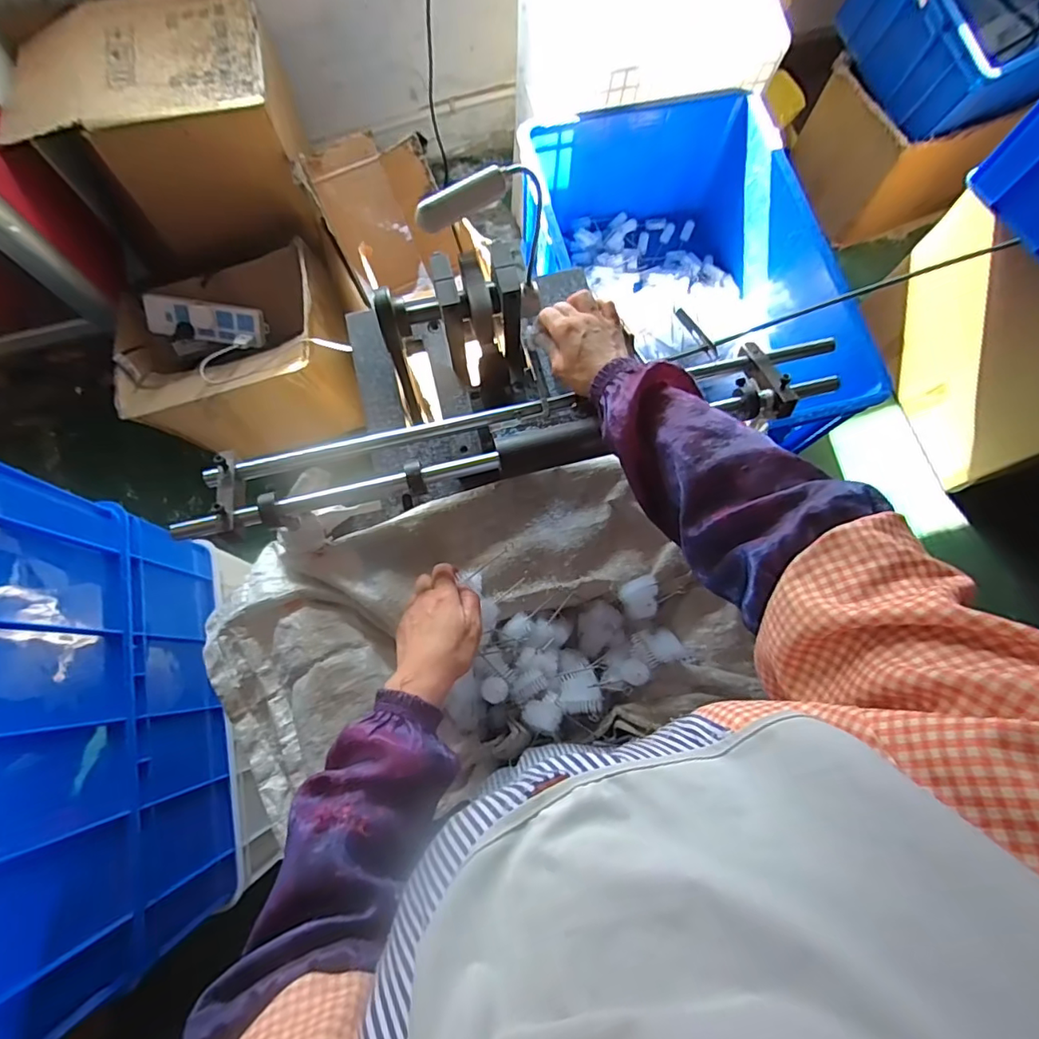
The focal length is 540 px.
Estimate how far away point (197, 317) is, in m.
1.123
